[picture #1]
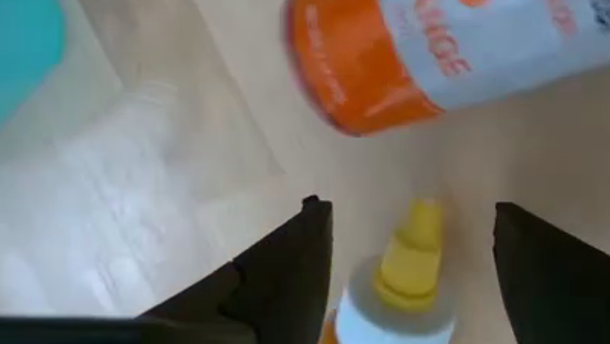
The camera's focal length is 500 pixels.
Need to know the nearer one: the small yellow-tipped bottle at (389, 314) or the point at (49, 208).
small yellow-tipped bottle at (389, 314)
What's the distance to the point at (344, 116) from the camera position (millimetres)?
89
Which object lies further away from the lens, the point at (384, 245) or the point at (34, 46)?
point at (34, 46)
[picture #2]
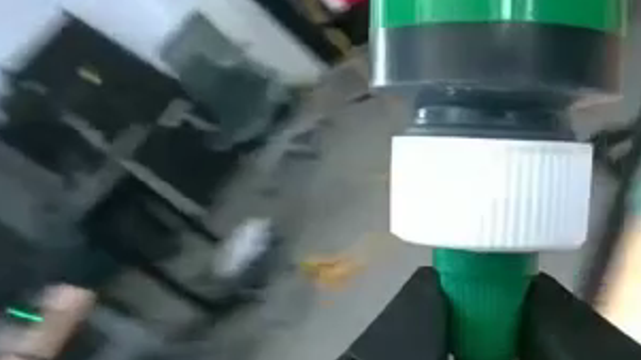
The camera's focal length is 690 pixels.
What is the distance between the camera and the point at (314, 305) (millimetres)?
3045
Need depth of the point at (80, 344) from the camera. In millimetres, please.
2919
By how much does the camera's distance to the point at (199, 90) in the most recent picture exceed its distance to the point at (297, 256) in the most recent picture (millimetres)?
903
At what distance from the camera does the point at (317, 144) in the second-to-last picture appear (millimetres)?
137
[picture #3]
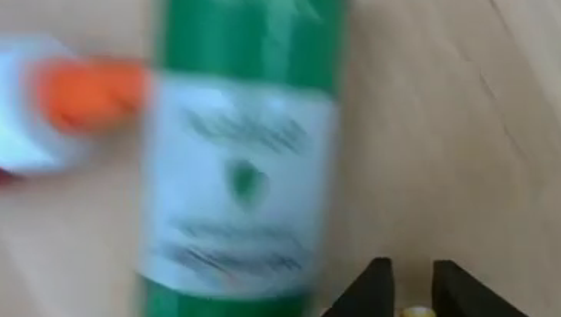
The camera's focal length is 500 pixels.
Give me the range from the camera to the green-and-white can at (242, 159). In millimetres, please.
88
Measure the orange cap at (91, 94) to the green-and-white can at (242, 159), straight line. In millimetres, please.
39
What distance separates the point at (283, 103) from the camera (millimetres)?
87
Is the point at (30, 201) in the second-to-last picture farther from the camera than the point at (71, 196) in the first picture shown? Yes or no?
Yes.
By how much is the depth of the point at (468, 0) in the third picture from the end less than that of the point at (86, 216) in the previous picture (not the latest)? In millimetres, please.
3332
